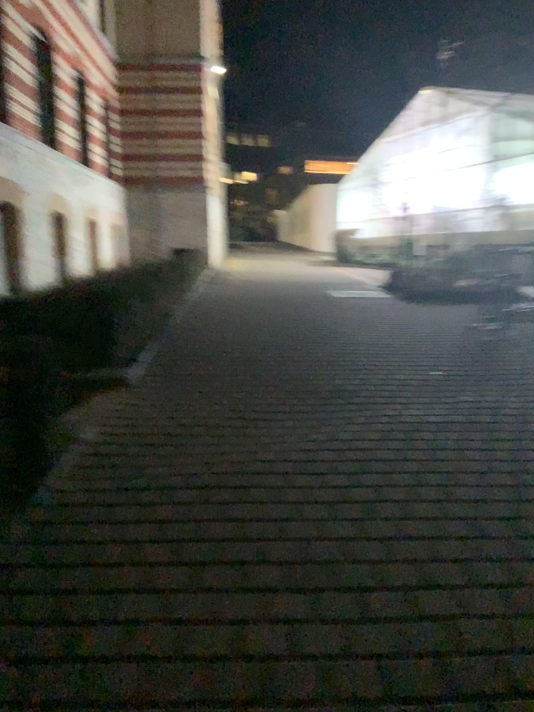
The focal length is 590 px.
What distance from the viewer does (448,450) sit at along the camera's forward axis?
4.03m

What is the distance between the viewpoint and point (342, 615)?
7.55 ft

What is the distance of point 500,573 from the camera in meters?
2.60

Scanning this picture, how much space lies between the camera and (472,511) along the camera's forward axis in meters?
3.15

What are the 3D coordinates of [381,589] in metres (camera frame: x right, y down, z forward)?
(0.48, 1.00, 2.46)

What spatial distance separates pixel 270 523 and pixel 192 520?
40cm

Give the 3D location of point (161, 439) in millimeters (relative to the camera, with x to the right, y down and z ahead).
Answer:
(-748, 653, 4238)

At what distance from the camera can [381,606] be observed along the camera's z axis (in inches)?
92.6

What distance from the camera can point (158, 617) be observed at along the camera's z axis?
2264mm

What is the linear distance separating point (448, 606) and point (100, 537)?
1.60 meters

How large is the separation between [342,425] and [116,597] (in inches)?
98.8

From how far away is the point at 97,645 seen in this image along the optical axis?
2109 millimetres

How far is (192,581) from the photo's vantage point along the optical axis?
250 cm

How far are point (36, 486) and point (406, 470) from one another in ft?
7.23

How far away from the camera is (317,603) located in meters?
2.37

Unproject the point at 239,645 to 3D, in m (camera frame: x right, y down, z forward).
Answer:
(-0.10, 1.06, 2.12)
